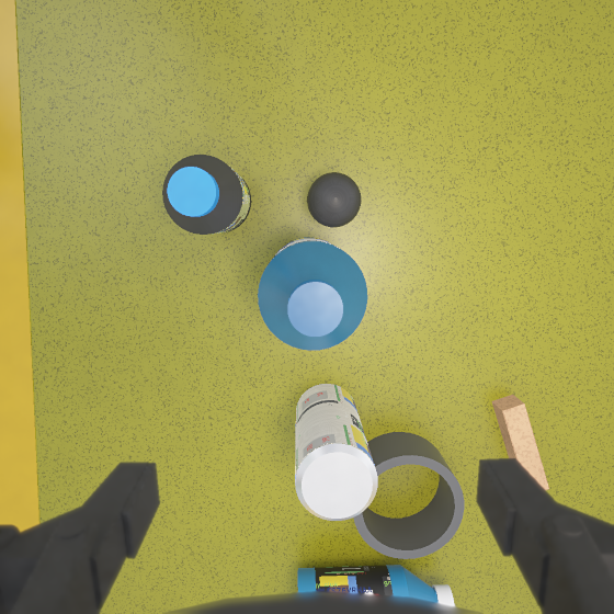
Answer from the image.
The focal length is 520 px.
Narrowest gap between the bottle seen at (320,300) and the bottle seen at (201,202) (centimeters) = 3.7
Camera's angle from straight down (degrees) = 9
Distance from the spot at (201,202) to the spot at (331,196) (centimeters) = 11.0
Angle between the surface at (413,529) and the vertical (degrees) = 0
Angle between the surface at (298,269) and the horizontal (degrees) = 56
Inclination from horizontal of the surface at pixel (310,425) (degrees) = 90
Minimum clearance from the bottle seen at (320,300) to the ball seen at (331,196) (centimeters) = 1.1
